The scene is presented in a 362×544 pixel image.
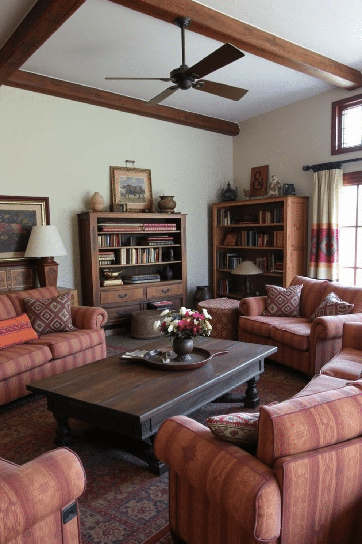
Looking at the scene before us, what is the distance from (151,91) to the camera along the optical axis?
5.15 meters

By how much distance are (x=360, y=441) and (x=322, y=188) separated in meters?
4.40

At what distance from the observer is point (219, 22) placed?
3350 millimetres

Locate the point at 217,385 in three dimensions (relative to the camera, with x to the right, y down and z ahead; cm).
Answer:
(24, 74, 268)

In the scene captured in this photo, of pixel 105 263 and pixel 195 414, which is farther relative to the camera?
pixel 105 263

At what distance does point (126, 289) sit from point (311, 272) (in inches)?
98.3

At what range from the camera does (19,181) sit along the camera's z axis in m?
4.73

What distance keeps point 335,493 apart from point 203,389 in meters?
1.14

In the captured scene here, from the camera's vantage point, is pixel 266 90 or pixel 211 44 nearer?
pixel 211 44

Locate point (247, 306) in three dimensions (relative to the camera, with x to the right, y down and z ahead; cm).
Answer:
(72, 38, 446)

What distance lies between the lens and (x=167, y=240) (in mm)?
5895

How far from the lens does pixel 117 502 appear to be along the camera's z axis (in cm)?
212

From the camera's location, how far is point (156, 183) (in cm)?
600

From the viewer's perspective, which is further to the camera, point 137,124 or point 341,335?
point 137,124

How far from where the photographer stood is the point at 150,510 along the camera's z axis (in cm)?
206

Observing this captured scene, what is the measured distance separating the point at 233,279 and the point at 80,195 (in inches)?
112

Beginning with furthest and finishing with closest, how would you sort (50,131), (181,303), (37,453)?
(181,303), (50,131), (37,453)

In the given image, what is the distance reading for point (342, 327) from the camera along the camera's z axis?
3506mm

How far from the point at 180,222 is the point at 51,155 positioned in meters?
1.99

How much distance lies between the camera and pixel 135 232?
554cm

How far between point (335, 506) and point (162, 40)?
12.8ft

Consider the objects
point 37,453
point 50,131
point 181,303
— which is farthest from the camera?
point 181,303

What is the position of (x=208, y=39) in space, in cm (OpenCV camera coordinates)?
(26, -217, 384)
